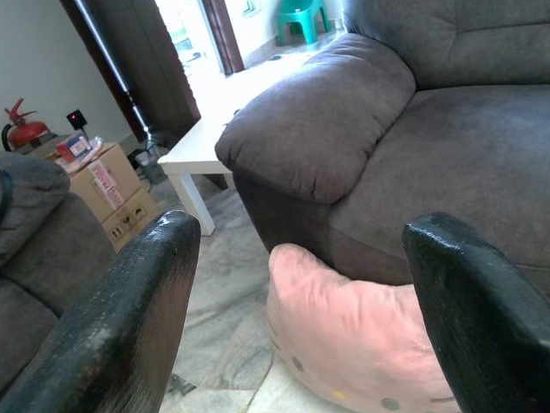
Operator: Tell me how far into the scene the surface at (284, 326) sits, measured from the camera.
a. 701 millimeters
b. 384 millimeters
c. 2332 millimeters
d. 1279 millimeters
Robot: a. 701 millimeters
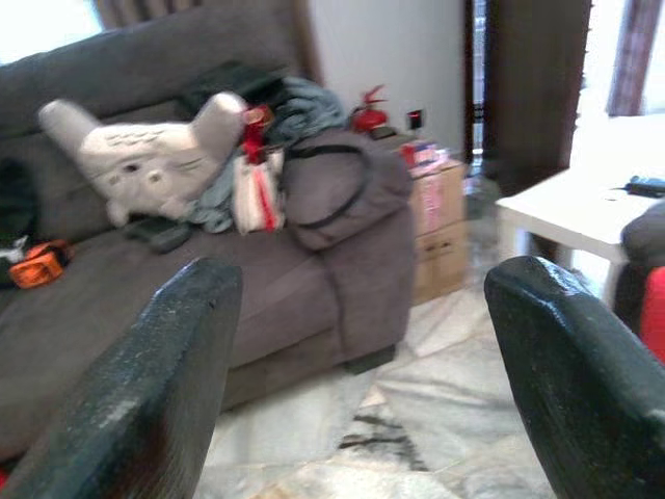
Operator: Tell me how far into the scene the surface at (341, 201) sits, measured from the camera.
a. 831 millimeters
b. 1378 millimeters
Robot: a. 831 millimeters
